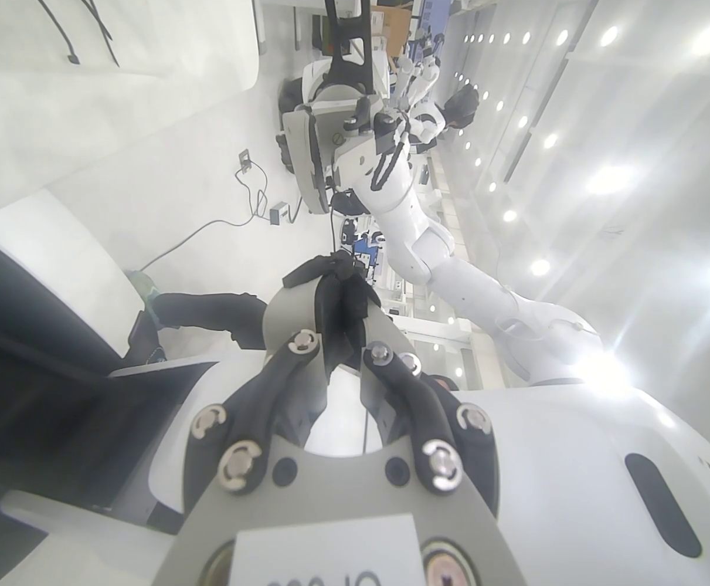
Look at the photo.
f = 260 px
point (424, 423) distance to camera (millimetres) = 70
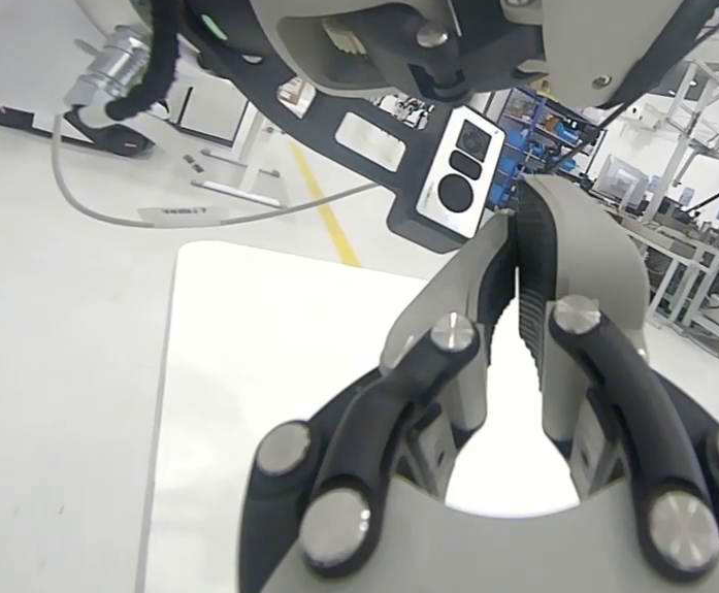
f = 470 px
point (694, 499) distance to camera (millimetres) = 54
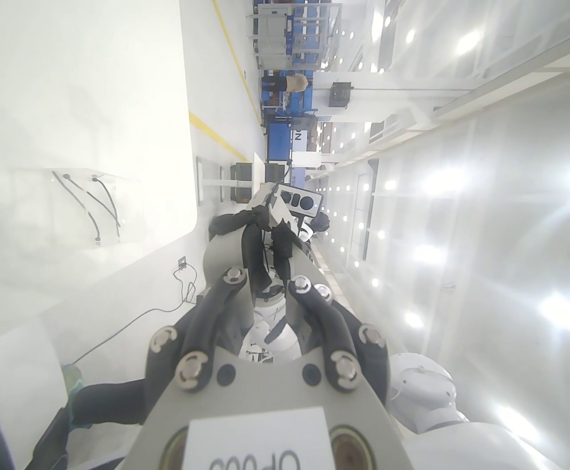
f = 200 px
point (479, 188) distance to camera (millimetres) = 3609
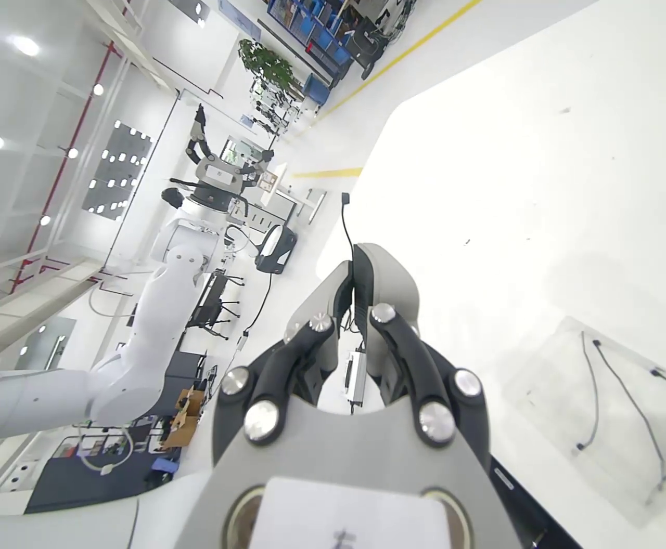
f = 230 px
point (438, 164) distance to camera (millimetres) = 461
